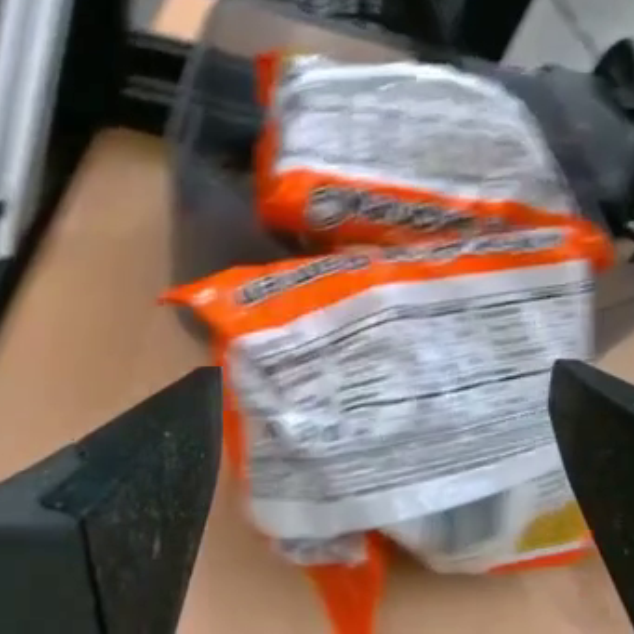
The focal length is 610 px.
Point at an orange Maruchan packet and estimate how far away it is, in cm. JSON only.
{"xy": [391, 346], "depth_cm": 16.2}
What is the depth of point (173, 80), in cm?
32.5
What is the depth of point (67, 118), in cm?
28.4
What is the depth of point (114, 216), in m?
0.263
